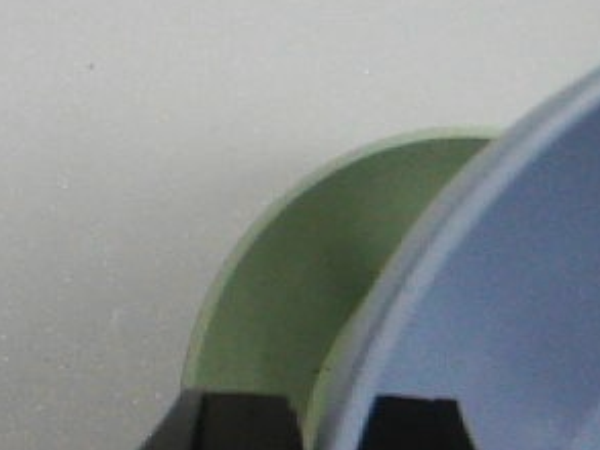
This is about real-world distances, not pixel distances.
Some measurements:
Give me the direct distance from point x=449, y=350 to point x=572, y=187. A rough figure will do. 0.03 m
Give me the direct distance from point x=197, y=213 to point x=136, y=262. A rough figure will do. 0.02 m
Give me the direct distance from point x=37, y=74 to point x=371, y=21. A rough figure will do. 0.09 m
When you look at this picture and think about how far things are from the camera, which would you say is nearer, point x=449, y=350 or point x=136, y=262? Point x=449, y=350
closest to cam between point x=107, y=275 and point x=572, y=187? Point x=572, y=187
From this vantage point, how far off is point x=197, y=213? A rough figure will do. 0.28 m
